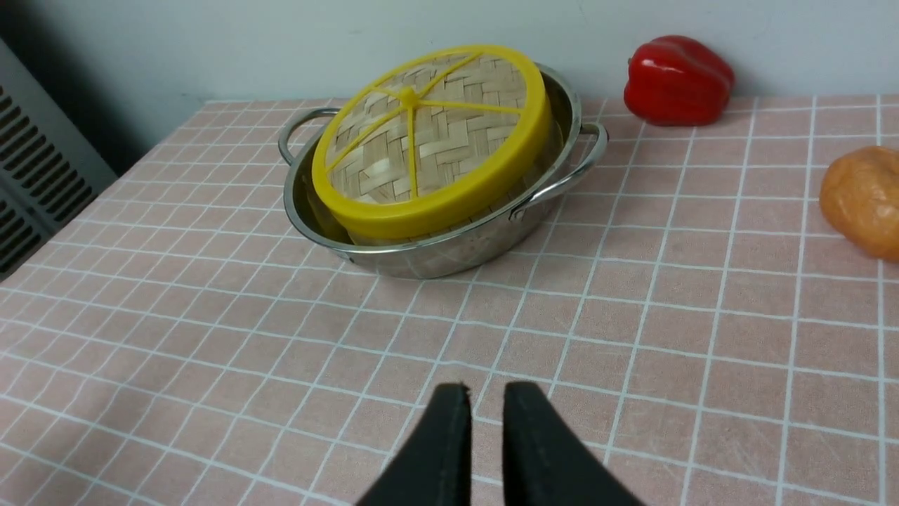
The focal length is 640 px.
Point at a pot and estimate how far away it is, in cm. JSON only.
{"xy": [441, 255], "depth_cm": 50.2}
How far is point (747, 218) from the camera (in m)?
0.494
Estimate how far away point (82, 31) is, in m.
0.979
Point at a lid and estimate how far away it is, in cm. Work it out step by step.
Location: (457, 106)
Edges: (329, 207), (540, 74)
Size in the image = √((540 - 329)² + (207 - 74)²) = 249 px
True size ≈ 21.2 cm
Distance = focal length × true size / size in the image = 640 × 21.2 / 249 = 54.5 cm
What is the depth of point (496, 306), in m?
0.514
